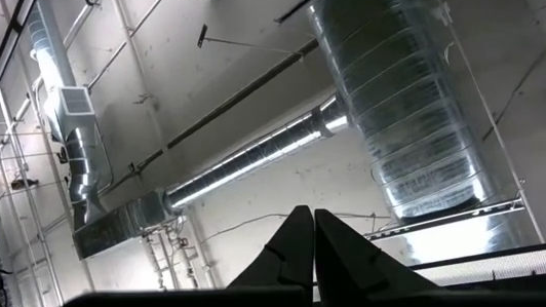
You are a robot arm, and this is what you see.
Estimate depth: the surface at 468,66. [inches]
72.3 inches.
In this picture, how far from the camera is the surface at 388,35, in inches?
66.2 inches.
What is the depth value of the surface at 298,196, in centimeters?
260.2 centimeters.
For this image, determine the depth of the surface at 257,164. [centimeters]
240.9 centimeters.
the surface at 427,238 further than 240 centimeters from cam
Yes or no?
No.
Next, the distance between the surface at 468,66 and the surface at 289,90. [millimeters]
1172 millimeters.
